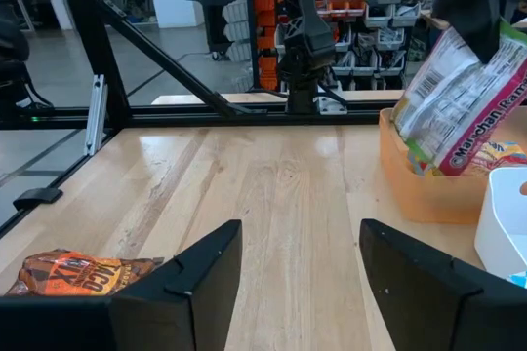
### To get the brown packet near (x=60, y=272) out of the picture by the shortest sideways route, do I slide it left or right?
left

### Swinging the camera left or right: which one points it more at the brown packet near (x=60, y=272)?
left

